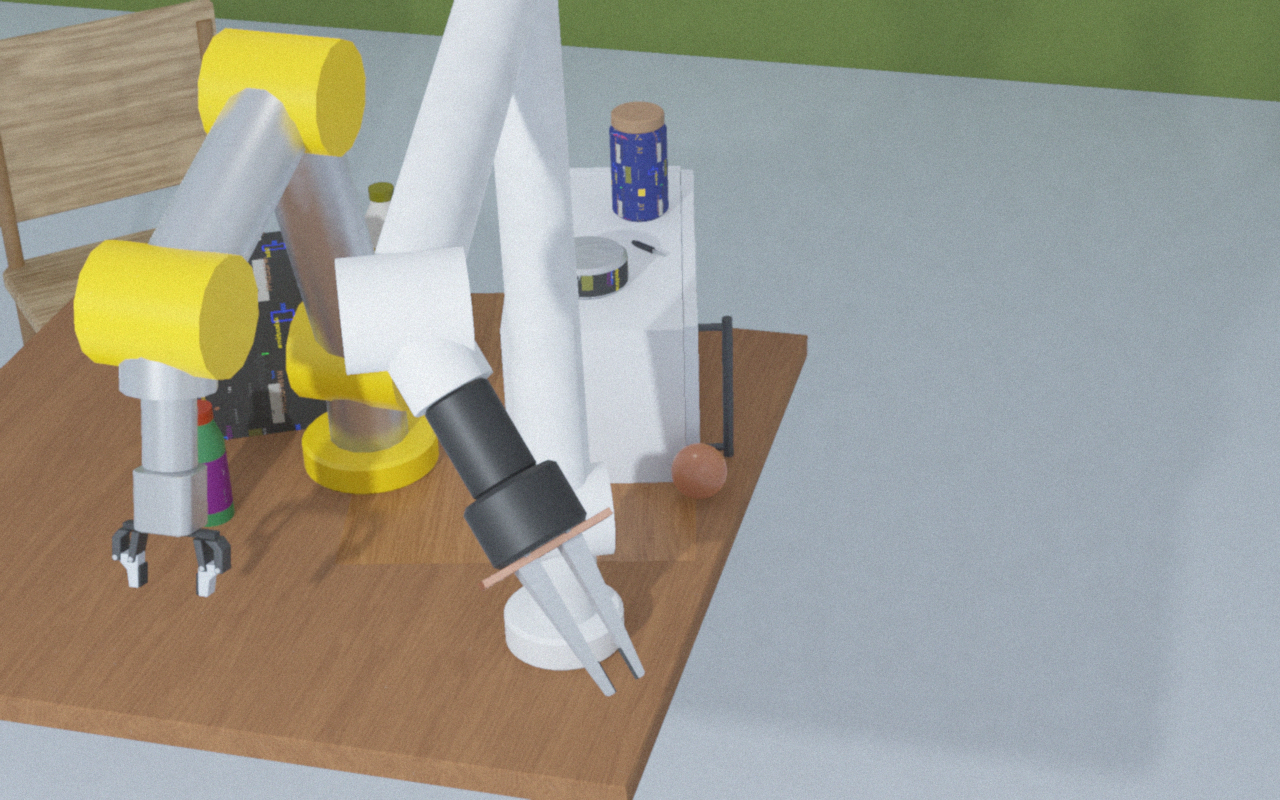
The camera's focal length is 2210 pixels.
Question: From the camera, how far is the can seen at (600, 267)? I need it in m. Number only.
Answer: 2.25

Question: checking depth order, the ball seen at (699, 471) or pixel (56, 248) nearer the camera?
Answer: ball seen at (699, 471)

Question: Give me the range from the camera to pixel (422, 421). I need it in m. Number only.
Answer: 2.34

